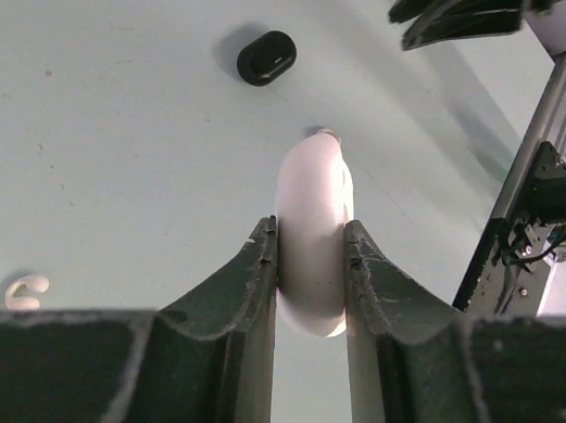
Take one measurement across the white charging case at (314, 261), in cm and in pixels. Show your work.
Physical span ~ 6.3 cm
Edges: (314, 132), (314, 334)
Span in the image = 334 - 132 = 202 px
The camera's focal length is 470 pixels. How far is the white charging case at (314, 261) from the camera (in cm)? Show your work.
Depth = focal length * physical span / span in the image = 470 * 6.3 / 202 = 14.7 cm
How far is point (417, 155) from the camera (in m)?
0.555
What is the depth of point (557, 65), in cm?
79.9
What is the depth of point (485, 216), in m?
0.606
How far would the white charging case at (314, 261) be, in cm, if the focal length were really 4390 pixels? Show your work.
Depth = focal length * physical span / span in the image = 4390 * 6.3 / 202 = 136.9 cm
